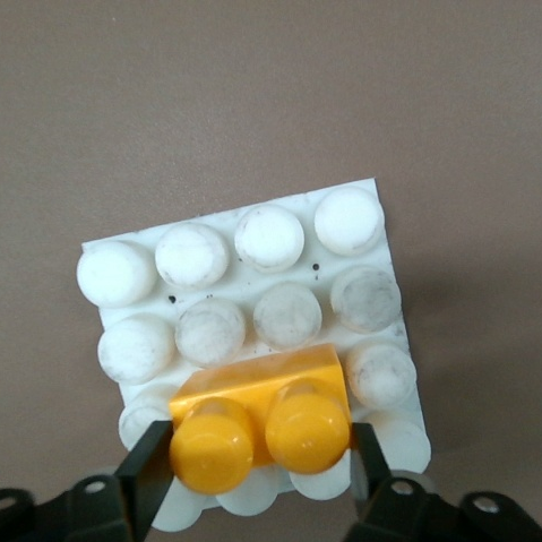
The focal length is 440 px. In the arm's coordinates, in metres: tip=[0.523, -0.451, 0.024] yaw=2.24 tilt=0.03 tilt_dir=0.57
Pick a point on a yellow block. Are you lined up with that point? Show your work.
Yellow block: pixel (260, 412)
Going straight down, the gripper lands at: (262, 442)
Gap right in the picture ≈ 0.001 m
Gap up in the picture ≈ 0.016 m
Picture right, in the arm's axes = (cos(yaw), sin(yaw)) = (cos(2.24), sin(2.24)) = (-0.620, 0.784)
Picture up, in the arm's axes = (-sin(yaw), cos(yaw)) = (-0.784, -0.620)
Move = gap right × picture right + gap up × picture up = 0.001 × (-0.620, 0.784) + 0.016 × (-0.784, -0.620) = (-0.013, -0.009) m
Target = tip + move = (0.523, -0.451) + (-0.013, -0.009) = (0.510, -0.460) m
Distance to move = √((-0.013)² + (-0.009)²) = 0.016 m
Lined up (within 0.02 m)? 0.016 < 0.02, so yes
